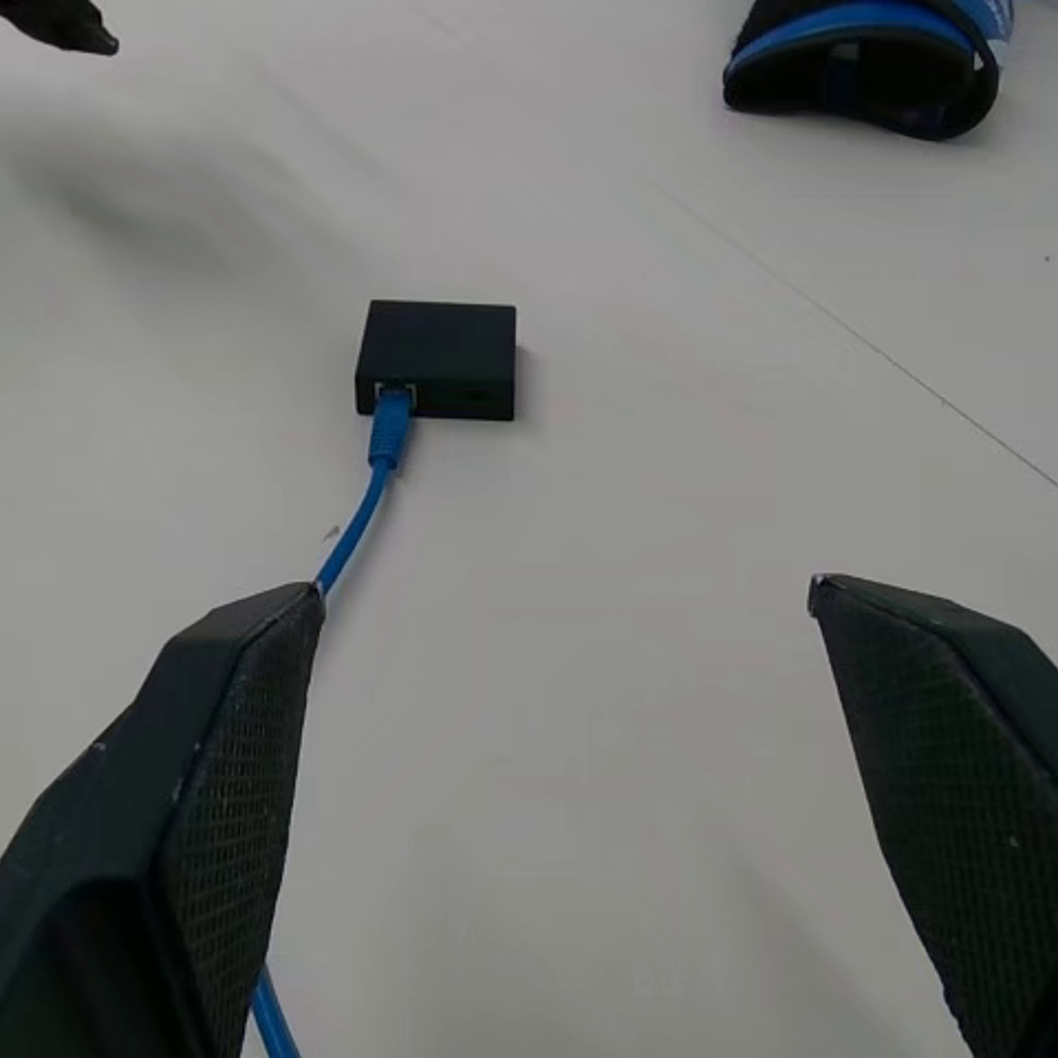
The width of the plug @ (446, 353) is five centimetres.
